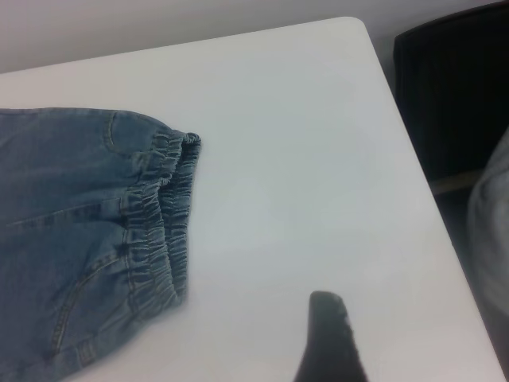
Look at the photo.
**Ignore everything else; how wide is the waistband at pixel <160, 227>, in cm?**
7.1 centimetres.

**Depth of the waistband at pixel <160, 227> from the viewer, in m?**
0.522 metres.

